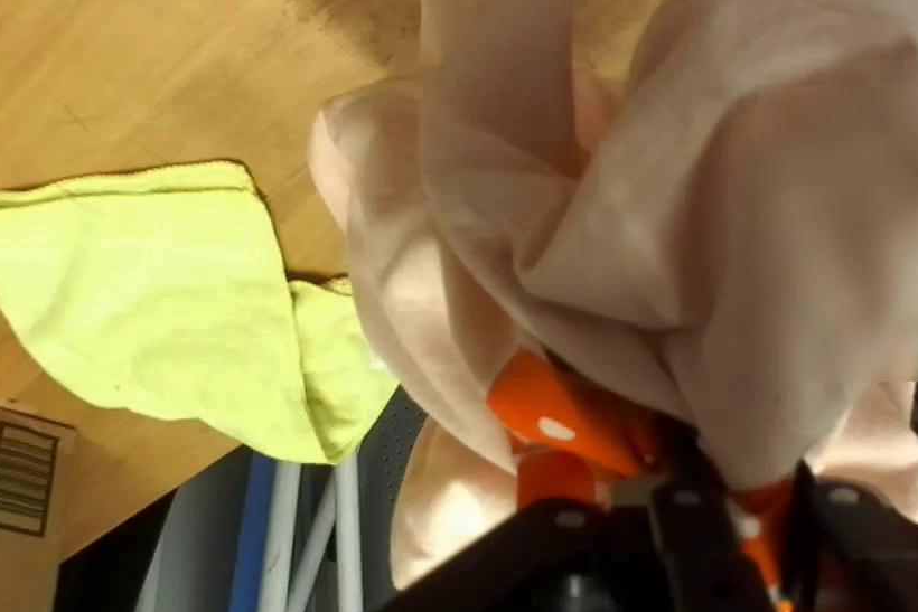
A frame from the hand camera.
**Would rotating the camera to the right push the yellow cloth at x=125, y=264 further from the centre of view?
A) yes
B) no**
A)

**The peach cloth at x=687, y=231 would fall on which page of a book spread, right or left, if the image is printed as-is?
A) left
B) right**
B)

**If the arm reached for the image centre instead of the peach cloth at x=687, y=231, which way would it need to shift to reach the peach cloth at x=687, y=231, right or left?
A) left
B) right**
B)

